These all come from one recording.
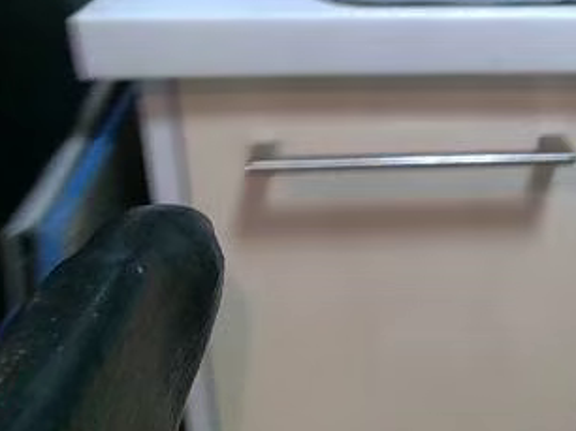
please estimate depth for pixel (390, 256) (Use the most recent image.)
Approximately 21.1 inches.
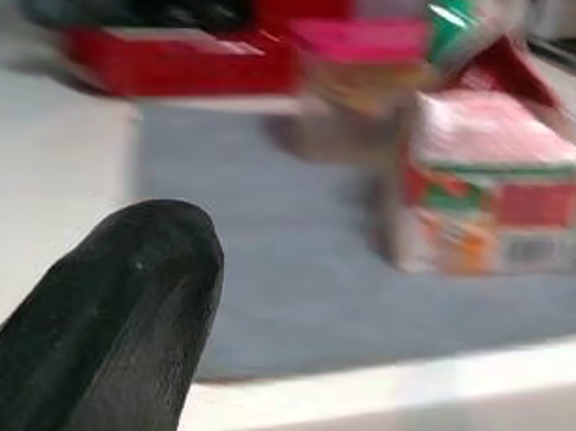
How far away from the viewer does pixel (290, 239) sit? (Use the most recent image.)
Its depth is about 12.2 inches.
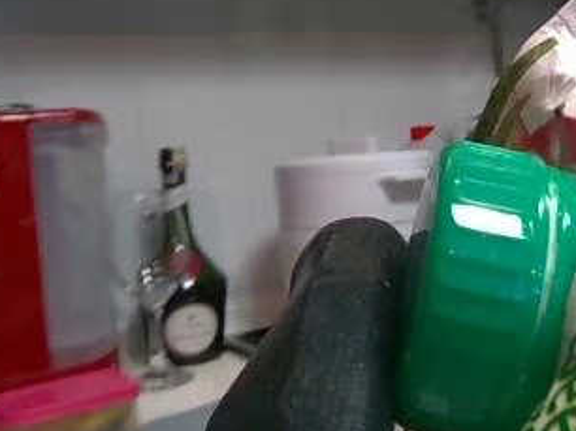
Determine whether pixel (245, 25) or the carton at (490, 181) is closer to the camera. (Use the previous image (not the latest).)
I'd say the carton at (490, 181).
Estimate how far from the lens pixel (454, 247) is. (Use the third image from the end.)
It's 20.9 inches away.
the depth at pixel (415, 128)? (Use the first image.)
The camera is 19.1 inches from pixel (415, 128).
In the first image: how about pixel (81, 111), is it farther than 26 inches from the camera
No.
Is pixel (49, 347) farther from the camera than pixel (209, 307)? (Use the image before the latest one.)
No.
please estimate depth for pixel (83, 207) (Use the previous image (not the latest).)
About 13.8 inches from the camera.
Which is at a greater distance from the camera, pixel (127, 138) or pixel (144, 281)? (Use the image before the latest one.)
Pixel (127, 138) is farther.
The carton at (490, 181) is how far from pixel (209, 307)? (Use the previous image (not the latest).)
Estimated: 7.1 inches.
